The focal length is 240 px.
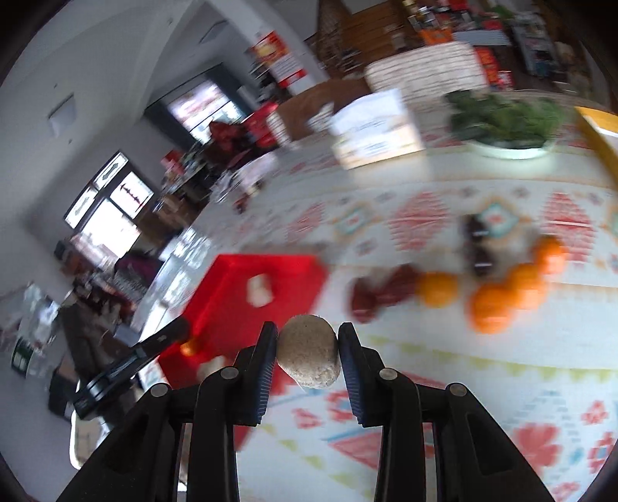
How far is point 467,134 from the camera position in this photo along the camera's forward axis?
23.0 cm

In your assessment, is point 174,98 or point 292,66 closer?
point 292,66

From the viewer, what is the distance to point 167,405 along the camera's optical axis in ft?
0.194

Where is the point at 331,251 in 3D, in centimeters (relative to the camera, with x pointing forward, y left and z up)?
(29.9, -3.3, 2.0)

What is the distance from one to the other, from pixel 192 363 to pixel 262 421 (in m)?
0.177

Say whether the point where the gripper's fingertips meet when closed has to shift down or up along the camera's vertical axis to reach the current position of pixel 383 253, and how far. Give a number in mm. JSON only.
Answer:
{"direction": "up", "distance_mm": 51}

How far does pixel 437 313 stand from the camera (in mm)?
174

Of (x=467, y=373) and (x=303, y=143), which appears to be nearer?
(x=467, y=373)

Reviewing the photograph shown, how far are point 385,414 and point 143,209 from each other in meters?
5.546

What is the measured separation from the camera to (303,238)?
1.155ft

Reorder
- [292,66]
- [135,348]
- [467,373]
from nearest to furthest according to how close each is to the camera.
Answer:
[467,373], [135,348], [292,66]

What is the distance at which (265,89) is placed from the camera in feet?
7.678

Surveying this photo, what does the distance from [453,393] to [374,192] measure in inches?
12.02

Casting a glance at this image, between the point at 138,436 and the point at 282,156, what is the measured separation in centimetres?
78.6

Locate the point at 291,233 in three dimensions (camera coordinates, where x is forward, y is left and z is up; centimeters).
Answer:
(37.9, 2.2, 5.3)

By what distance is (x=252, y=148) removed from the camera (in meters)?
3.297

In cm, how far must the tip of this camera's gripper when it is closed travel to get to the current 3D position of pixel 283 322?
14.2

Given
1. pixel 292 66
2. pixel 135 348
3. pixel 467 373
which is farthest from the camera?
pixel 292 66

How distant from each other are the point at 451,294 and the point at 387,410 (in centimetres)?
12.6

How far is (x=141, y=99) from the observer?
9.640 feet

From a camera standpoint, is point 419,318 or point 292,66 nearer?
point 419,318

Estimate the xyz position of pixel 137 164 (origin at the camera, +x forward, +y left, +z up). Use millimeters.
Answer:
(3905, 3693, 2248)

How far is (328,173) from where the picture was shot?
1.445 feet

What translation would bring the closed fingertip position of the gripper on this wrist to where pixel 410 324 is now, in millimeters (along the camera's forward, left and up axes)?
(55, -88, -13)

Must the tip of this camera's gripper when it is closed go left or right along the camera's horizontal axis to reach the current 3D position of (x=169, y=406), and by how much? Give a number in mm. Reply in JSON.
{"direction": "left", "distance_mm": 47}

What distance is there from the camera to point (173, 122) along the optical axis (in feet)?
14.109

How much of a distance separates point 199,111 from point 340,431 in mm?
6857
